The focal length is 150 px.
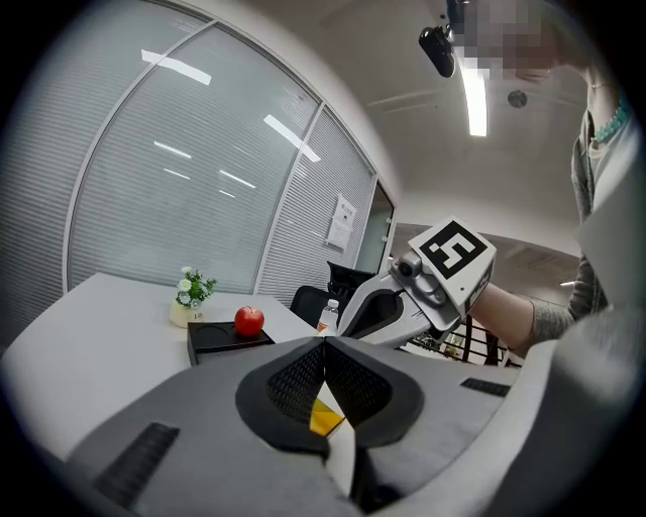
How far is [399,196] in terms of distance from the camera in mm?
2444

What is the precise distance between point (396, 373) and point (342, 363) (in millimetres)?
39

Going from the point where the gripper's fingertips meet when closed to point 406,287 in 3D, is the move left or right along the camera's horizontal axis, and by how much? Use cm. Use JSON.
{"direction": "right", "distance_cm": 8.8}

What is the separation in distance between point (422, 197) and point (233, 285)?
10.017 ft

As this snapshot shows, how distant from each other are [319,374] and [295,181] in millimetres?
1131

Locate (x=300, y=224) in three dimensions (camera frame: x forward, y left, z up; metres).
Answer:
(1.118, 0.178, 0.253)

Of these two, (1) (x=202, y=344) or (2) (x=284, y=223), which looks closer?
(1) (x=202, y=344)

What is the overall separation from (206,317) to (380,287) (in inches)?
24.39

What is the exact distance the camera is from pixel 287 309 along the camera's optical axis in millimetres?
851

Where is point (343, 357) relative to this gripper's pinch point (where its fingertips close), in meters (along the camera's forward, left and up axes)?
(-0.026, -0.004, -0.008)

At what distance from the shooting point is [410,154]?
2.29m

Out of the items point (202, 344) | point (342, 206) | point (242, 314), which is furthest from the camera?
point (342, 206)

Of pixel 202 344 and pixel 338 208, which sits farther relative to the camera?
pixel 338 208

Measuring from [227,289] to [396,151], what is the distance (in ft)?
9.77

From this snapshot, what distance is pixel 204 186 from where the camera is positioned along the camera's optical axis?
24.49 inches

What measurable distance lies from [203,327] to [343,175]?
152.3 centimetres

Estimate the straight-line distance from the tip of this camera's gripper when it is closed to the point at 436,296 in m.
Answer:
0.11

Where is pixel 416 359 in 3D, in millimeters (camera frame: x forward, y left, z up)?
(61, -46, -51)

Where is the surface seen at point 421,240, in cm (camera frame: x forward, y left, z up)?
(15.6, -11.1, 2.0)

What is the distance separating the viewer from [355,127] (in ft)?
4.38

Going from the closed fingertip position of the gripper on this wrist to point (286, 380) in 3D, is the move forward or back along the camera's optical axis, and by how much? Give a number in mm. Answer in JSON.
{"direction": "back", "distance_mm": 48}

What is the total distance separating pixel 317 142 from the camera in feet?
3.50

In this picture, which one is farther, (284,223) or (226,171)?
(284,223)

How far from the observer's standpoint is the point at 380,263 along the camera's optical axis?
2449 millimetres

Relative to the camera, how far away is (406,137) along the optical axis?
76.67 inches

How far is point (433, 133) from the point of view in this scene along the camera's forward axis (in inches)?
65.59

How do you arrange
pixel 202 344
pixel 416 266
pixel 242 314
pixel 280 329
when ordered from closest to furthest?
pixel 416 266, pixel 202 344, pixel 242 314, pixel 280 329
